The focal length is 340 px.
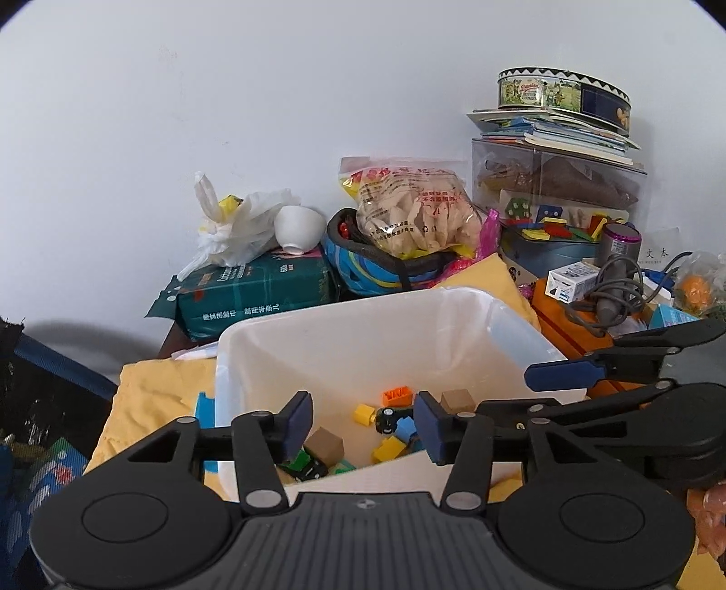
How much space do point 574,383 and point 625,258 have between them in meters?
0.370

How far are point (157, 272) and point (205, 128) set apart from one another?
1.075 feet

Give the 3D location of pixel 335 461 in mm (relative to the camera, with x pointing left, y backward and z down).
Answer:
(27, -310, 134)

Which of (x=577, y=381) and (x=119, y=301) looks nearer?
(x=577, y=381)

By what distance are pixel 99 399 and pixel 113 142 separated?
1.789 ft

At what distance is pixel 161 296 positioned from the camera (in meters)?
0.554

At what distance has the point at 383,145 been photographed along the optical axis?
0.612m

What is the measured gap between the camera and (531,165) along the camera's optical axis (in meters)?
0.438

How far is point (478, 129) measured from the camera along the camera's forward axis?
61.9cm

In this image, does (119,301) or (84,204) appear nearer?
(84,204)

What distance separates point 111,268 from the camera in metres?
0.611

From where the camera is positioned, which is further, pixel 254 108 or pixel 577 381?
pixel 254 108

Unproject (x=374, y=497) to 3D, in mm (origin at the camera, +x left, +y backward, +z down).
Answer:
(-2, -62, 35)

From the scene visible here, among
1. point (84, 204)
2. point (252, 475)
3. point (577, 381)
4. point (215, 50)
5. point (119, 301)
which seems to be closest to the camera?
point (252, 475)

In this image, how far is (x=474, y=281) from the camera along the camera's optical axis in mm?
480

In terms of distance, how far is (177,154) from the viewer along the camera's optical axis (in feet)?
1.748

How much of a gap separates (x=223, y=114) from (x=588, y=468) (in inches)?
27.68

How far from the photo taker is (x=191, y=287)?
0.508 meters

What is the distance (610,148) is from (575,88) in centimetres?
10.8

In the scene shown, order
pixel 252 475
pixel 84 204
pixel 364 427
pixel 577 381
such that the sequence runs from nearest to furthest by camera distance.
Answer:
pixel 252 475
pixel 577 381
pixel 364 427
pixel 84 204

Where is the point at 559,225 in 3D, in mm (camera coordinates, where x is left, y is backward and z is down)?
(-344, -504, -171)

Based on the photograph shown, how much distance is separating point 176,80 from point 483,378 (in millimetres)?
728

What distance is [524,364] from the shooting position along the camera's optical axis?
0.937 feet
